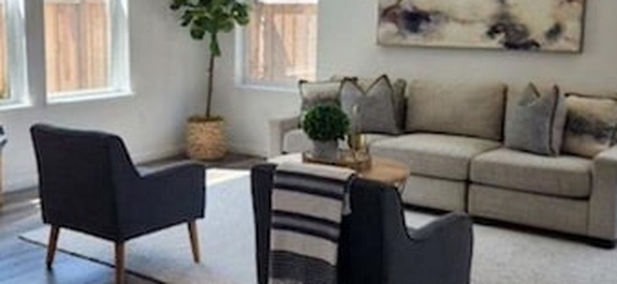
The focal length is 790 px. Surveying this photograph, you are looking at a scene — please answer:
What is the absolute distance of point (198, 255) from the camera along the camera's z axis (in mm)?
4132

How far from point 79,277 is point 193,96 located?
348 cm

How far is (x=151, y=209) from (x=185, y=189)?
0.82 ft

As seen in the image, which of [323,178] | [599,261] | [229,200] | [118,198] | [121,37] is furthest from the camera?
[121,37]

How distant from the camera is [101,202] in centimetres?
359

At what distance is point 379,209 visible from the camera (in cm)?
270

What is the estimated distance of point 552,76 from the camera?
220 inches

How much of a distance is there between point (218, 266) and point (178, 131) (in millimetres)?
3154

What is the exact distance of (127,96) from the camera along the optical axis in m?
6.47

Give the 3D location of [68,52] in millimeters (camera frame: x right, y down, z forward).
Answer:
(-1881, -706, 6016)

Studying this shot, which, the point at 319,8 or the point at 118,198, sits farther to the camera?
the point at 319,8

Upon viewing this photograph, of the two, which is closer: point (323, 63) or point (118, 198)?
point (118, 198)

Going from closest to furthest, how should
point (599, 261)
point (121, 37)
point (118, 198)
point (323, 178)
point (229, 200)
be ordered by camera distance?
point (323, 178) → point (118, 198) → point (599, 261) → point (229, 200) → point (121, 37)

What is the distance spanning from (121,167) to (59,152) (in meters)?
0.35

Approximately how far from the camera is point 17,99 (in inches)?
219

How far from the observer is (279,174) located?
287cm

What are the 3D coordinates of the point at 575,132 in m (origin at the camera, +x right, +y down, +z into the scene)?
(1.60, -0.06, 5.03)

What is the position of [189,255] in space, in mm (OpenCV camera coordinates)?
(-640, 611, 4207)

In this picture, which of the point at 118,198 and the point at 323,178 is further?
the point at 118,198

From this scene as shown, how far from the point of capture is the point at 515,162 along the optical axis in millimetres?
4867

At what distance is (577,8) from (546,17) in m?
0.20

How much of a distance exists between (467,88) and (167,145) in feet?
8.92

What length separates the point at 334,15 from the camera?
6.46 metres
